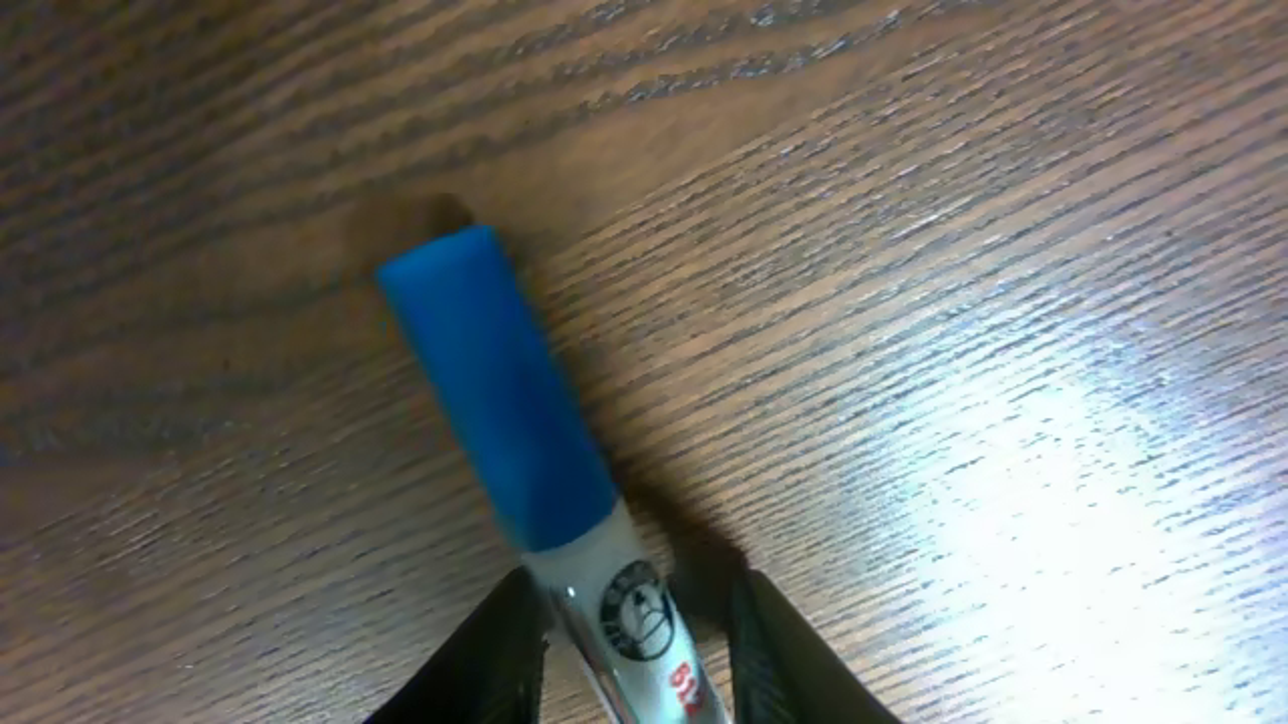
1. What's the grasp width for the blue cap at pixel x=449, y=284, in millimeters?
14 millimeters
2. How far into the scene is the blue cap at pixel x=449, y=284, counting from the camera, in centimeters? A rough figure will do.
7 centimeters
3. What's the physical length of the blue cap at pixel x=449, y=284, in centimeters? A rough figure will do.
4 centimeters
